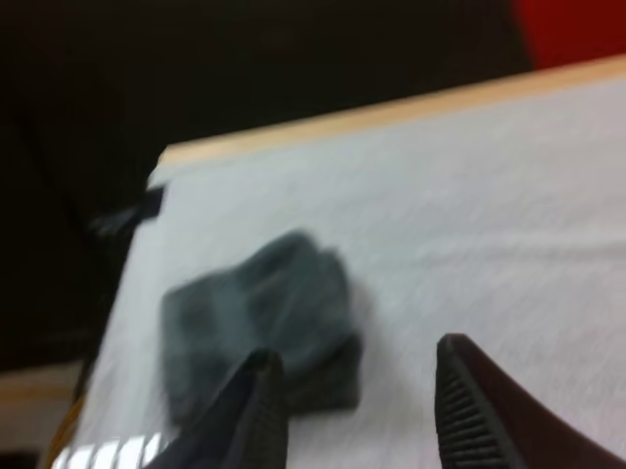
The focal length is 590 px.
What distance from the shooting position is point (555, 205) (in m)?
0.552

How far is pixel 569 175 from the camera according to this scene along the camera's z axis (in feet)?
1.906

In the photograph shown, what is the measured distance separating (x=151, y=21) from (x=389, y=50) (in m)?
0.417

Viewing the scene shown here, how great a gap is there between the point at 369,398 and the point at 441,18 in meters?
0.795

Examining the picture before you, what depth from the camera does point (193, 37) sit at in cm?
105.2

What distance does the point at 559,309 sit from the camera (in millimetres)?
460

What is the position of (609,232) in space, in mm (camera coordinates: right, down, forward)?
(242, -11, 510)

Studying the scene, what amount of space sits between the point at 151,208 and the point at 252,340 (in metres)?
0.320

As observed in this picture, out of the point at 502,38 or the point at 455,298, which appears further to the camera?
the point at 502,38

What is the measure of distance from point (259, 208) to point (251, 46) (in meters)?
0.506

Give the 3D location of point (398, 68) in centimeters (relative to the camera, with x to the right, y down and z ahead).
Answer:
(13.4, -32.1, 108.8)

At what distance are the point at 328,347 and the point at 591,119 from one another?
0.406 metres

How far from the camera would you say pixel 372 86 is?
1.112 m

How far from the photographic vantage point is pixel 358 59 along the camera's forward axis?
3.531ft

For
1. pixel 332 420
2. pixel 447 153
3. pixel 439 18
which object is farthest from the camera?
pixel 439 18

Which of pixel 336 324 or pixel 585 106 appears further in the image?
pixel 585 106

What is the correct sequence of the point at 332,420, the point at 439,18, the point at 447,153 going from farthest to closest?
the point at 439,18 → the point at 447,153 → the point at 332,420

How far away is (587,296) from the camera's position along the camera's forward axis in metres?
0.463

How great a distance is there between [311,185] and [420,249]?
0.592 ft

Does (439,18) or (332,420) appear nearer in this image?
(332,420)

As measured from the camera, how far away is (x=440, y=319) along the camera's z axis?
0.481m

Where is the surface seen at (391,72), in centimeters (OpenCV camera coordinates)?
(12.2, -31.5, 109.2)

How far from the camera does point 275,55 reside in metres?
1.072
